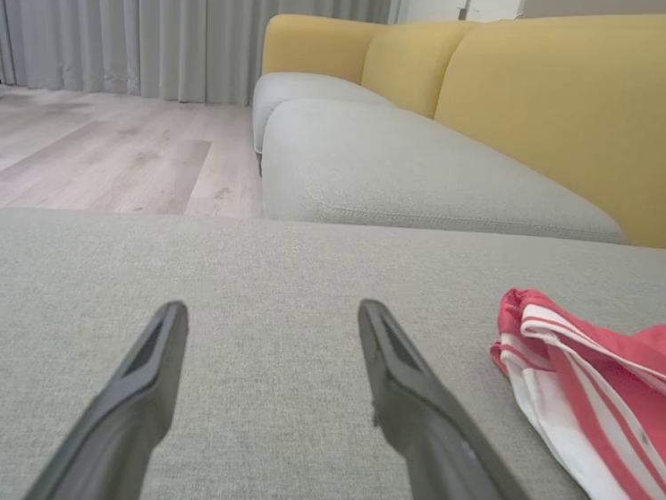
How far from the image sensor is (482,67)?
56.37 inches

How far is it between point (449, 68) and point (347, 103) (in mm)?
439

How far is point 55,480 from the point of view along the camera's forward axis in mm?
53

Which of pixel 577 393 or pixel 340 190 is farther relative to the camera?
pixel 340 190

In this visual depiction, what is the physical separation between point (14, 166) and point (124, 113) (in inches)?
51.27

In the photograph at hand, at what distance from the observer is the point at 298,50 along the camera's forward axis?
2737 mm

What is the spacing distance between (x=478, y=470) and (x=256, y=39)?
151.74 inches

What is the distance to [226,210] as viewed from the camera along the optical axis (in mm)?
1463

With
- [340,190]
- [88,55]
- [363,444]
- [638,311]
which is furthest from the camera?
[88,55]

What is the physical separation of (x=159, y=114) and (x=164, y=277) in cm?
287.8

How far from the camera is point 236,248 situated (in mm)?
378

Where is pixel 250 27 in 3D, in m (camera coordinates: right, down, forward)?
(-0.642, -1.728, 3.434)

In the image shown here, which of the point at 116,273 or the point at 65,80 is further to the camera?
the point at 65,80

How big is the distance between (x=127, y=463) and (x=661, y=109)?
987mm

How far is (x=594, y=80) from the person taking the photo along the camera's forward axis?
3.189ft

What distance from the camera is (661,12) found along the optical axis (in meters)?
1.193

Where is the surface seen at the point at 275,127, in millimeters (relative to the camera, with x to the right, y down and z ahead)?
(-175, -368, 1332)

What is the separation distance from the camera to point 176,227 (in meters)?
0.415

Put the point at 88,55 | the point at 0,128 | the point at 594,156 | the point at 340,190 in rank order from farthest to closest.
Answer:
1. the point at 88,55
2. the point at 0,128
3. the point at 594,156
4. the point at 340,190

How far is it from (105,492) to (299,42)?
2962 mm

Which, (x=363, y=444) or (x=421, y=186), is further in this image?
(x=421, y=186)

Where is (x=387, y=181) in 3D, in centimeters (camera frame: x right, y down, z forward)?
(8.6, -11.1, 73.9)

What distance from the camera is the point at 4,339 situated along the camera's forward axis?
228 mm
